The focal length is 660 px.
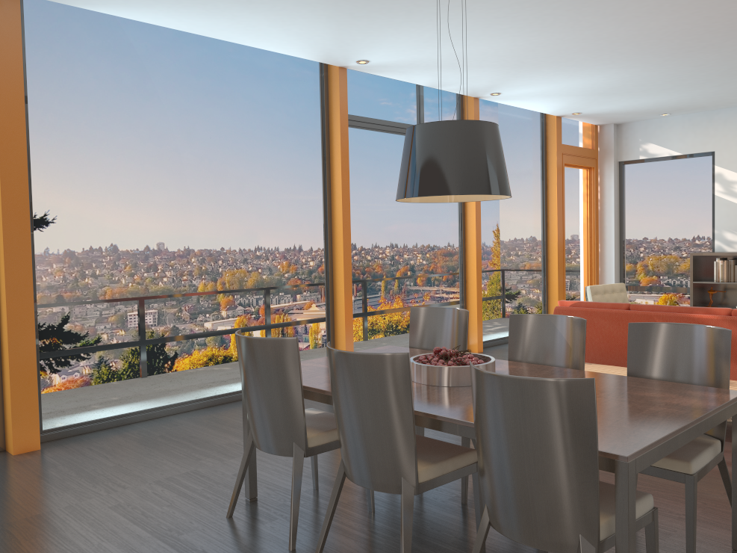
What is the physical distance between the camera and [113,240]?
5185 millimetres

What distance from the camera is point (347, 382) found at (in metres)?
2.67

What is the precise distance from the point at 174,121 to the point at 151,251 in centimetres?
111

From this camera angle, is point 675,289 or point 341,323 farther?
point 675,289

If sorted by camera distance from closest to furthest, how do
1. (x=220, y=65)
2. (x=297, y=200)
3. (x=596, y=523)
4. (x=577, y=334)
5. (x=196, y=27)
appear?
(x=596, y=523) < (x=577, y=334) < (x=196, y=27) < (x=220, y=65) < (x=297, y=200)

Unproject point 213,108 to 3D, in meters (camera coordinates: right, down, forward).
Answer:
(-1.36, -1.47, 5.78)

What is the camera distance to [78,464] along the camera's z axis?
431cm

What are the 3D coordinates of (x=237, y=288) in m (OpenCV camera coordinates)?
(-1.19, 0.10, 6.00)

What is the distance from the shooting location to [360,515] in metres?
3.41

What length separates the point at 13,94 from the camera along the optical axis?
4486mm

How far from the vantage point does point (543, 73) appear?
23.0 feet

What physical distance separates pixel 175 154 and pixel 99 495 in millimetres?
2877

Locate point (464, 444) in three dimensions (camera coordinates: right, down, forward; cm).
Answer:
(51, 89, 352)

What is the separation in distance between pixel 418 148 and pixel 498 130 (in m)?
0.40

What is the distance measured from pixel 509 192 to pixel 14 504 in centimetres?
315

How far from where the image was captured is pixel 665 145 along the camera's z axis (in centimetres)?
979

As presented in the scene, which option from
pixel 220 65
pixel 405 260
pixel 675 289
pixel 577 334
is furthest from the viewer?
pixel 675 289

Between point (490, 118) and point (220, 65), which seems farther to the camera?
point (490, 118)

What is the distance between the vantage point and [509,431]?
2.14 metres

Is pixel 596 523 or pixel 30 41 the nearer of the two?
pixel 596 523

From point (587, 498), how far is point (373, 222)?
209 inches

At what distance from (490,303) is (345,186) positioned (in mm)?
3066

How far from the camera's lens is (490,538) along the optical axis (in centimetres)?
311
